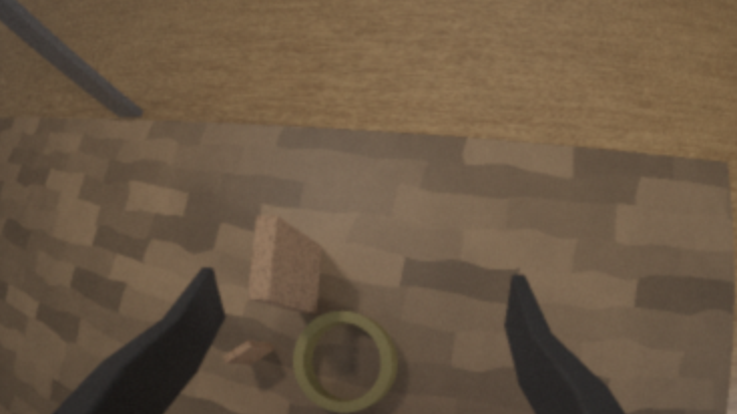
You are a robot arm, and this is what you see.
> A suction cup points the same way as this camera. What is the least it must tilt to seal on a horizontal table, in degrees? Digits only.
24
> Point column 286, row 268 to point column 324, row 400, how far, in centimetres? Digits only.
13.1
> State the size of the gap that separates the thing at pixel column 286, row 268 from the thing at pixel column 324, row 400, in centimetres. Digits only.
1.0
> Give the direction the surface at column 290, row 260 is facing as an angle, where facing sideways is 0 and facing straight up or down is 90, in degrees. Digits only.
0
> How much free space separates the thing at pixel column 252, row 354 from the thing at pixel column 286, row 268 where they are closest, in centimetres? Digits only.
4.5
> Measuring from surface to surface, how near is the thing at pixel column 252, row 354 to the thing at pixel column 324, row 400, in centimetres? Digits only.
3.3
